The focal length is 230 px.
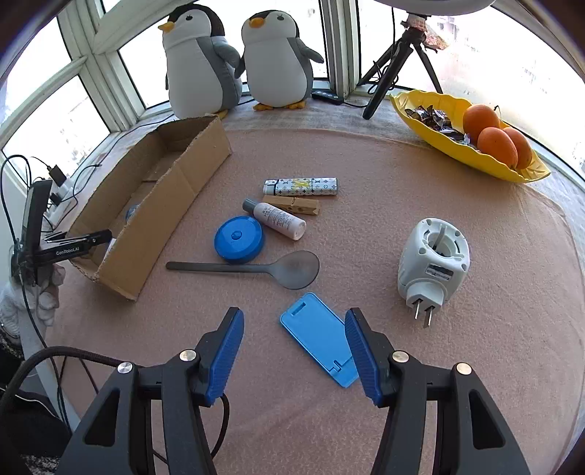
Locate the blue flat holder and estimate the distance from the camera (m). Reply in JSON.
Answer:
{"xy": [317, 338], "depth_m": 0.162}

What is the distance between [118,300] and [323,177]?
28.7cm

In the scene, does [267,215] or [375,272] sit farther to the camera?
[267,215]

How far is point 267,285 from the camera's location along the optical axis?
0.19m

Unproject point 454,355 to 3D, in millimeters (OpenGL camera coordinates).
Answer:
(132, -83, -137)

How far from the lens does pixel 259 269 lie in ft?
0.64

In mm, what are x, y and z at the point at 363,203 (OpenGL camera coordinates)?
(73, 53, -223)

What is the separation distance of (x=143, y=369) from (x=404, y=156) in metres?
0.33

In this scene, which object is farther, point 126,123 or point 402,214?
point 126,123

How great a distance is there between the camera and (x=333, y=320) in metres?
0.17

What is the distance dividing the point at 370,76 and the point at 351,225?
1.123ft

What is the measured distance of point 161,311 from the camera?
19.4 centimetres

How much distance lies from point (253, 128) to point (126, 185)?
0.24 meters

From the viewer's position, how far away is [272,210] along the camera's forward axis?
0.685 ft

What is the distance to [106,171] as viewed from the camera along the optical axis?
398 millimetres

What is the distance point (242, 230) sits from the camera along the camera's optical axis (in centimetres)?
21.0

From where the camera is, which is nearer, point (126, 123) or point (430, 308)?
point (430, 308)

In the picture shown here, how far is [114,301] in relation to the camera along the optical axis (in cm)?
20.6
